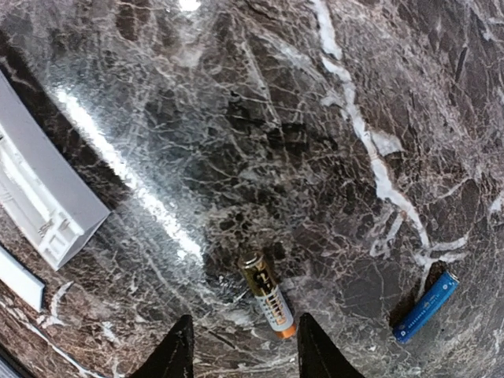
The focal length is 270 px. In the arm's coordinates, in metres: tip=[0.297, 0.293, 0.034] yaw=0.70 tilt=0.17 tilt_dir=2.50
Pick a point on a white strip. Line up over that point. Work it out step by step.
White strip: at (16, 279)
Where the gripper would land: (247, 298)
Error right in the image ≈ -0.141 m
Error up in the image ≈ -0.008 m, after correcting for the viewing angle (in raw pixels, the point is above the landing spot)
Image right, in the arm's axes = (cos(yaw), sin(yaw)) = (cos(0.70), sin(0.70)) = (0.765, 0.644)
Image up, in the arm's axes = (-sin(yaw), cos(yaw)) = (-0.644, 0.765)
Move = error right × image right + error up × image up = -0.141 × (0.765, 0.644) + (-0.008) × (-0.644, 0.765) = (-0.103, -0.097) m
Target = tip + move = (0.297, 0.293) + (-0.103, -0.097) = (0.194, 0.196) m
Distance to move = √((-0.103)² + (-0.097)²) = 0.141 m
Lined up before the move (within 0.02 m)? 0.141 ≥ 0.02, so no
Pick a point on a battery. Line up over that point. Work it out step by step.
Battery: at (446, 283)
Where the gripper would land: (247, 298)
Error right in the image ≈ 0.092 m
Error up in the image ≈ 0.006 m
Image right, in the arm's axes = (cos(yaw), sin(yaw)) = (cos(0.70), sin(0.70)) = (0.765, 0.644)
Image up, in the arm's axes = (-sin(yaw), cos(yaw)) = (-0.644, 0.765)
Move = error right × image right + error up × image up = 0.092 × (0.765, 0.644) + 0.006 × (-0.644, 0.765) = (0.067, 0.064) m
Target = tip + move = (0.297, 0.293) + (0.067, 0.064) = (0.364, 0.357) m
Distance to move = √(0.067² + 0.064²) = 0.093 m
Lined up before the move (within 0.02 m)? 0.093 ≥ 0.02, so no
